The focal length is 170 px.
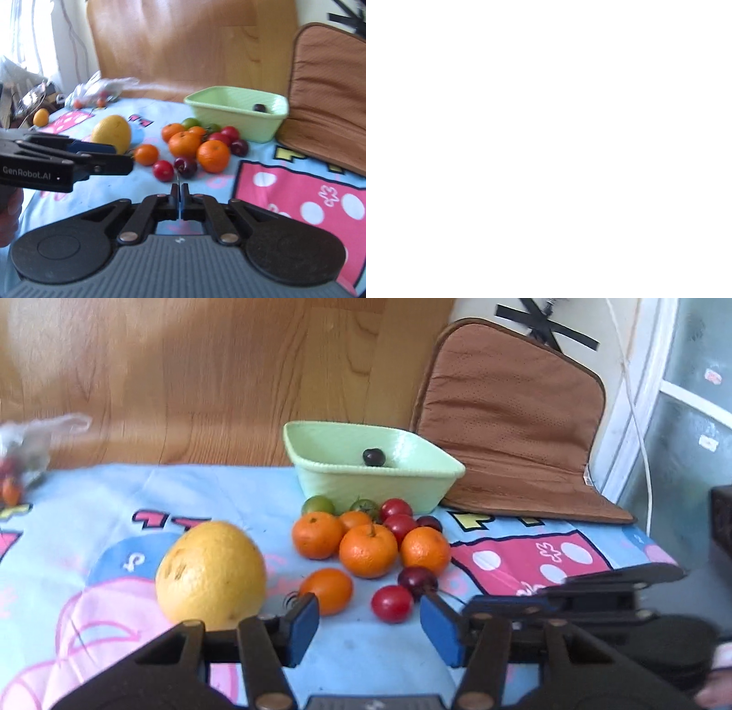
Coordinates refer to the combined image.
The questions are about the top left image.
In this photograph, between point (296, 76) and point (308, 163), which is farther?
point (296, 76)

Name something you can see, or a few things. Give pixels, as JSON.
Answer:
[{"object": "crumpled clear plastic bag", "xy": [103, 89]}]

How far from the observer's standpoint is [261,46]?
0.286 metres

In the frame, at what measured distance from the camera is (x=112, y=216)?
0.069 meters

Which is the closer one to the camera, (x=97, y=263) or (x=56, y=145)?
(x=97, y=263)

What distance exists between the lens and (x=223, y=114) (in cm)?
24.2

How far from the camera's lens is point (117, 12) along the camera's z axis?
1.419 ft

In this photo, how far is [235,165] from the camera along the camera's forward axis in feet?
0.670

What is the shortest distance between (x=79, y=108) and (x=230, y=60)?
51.4cm

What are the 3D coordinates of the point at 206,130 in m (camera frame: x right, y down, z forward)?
(0.042, -0.024, 0.251)

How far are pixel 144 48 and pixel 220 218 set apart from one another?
53.9 cm

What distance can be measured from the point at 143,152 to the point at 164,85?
349 millimetres

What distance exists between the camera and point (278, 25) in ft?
0.761

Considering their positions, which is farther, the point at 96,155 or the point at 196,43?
the point at 196,43

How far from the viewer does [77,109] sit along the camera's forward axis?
529 millimetres

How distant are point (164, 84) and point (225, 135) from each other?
346mm

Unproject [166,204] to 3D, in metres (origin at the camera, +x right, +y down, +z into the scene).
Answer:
(-0.007, 0.033, 0.093)

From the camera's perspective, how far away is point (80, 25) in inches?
22.50
